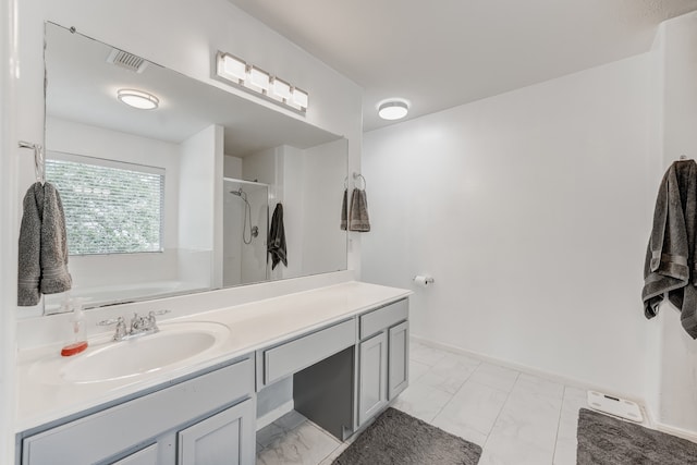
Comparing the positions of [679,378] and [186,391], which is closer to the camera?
[186,391]

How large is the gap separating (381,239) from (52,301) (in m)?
2.84

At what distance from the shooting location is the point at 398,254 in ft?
10.9

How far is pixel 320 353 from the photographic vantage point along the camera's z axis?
1.42 meters

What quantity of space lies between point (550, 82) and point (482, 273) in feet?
5.72

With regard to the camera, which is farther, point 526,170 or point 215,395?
point 526,170

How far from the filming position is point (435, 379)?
2414mm

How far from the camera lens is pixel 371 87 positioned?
2.54 meters

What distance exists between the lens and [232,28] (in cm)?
161

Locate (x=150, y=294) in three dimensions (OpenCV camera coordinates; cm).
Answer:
(-93, 29, 134)

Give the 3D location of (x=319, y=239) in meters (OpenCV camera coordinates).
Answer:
(-0.23, 0.05, 2.24)

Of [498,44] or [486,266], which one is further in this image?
[486,266]

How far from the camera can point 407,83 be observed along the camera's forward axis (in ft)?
8.08

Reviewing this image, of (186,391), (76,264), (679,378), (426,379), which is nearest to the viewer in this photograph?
(186,391)

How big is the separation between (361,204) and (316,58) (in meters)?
1.15

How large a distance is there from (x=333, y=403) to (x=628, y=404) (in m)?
2.10

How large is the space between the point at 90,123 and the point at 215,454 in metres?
1.41

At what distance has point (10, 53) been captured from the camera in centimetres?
48

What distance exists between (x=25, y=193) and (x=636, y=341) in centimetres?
352

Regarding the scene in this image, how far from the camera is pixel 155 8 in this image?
1.32 m

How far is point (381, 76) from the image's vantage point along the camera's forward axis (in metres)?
2.37

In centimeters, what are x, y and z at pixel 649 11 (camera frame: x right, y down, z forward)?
(176, -129, 167)

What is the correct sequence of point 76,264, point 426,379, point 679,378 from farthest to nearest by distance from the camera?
point 426,379
point 679,378
point 76,264
